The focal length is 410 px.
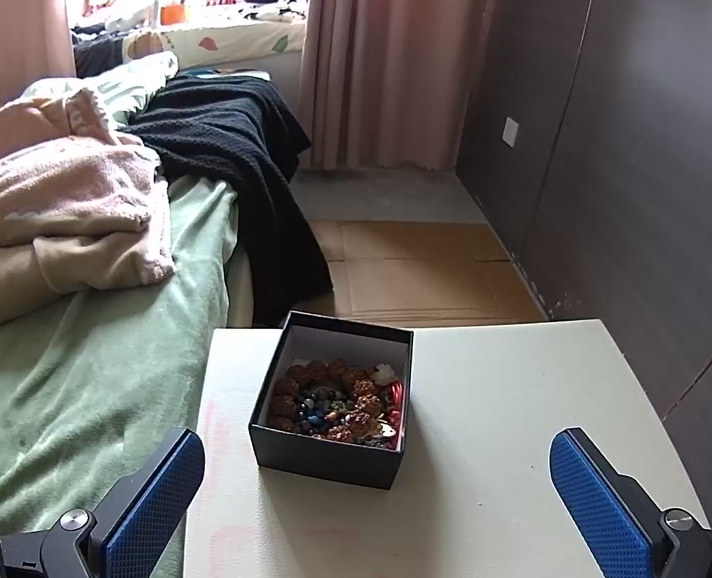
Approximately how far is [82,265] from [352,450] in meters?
0.347

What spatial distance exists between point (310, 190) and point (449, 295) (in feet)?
2.367

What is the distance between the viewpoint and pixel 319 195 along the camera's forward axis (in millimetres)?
1537

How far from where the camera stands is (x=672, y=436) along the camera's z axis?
60.0 centimetres

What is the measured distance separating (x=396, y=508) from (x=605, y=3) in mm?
1133

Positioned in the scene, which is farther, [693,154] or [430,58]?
[430,58]

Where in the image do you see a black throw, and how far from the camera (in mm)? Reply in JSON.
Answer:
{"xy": [244, 146], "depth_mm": 713}

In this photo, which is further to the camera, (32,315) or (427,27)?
(427,27)

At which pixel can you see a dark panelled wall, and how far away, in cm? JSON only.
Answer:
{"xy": [674, 146], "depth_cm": 59.6}

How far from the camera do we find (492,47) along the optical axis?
131.5 centimetres

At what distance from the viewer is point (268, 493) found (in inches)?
10.57

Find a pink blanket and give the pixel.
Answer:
(9,206)

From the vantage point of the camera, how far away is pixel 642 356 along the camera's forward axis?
0.712m

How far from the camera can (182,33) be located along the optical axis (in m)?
1.298

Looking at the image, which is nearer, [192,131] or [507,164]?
[192,131]

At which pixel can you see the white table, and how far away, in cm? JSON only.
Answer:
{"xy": [439, 569], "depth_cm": 23.0}

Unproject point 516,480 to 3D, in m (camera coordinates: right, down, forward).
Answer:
(0.127, 0.152, 0.286)

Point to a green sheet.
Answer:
(3, 421)

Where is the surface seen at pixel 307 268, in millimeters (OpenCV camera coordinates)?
(-117, -49, 992)

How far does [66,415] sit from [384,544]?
28.7cm

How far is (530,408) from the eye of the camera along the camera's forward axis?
0.341m

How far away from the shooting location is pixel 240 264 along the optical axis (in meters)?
0.761

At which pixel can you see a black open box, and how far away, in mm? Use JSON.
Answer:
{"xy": [330, 458], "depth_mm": 260}
